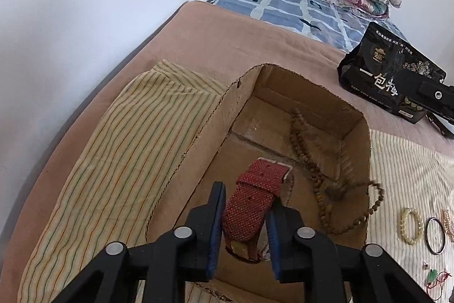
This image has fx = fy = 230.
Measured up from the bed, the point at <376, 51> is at 9.9 cm.
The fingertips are 9.8 cm off the bed.
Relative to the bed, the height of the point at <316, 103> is 3.9 cm.
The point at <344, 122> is 3.5 cm above the bed.
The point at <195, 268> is 14.4 cm above the bed.
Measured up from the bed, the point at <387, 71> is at 7.6 cm.
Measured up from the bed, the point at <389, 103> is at 1.9 cm.
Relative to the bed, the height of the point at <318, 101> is 4.4 cm.
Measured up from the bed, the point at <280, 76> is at 5.2 cm.
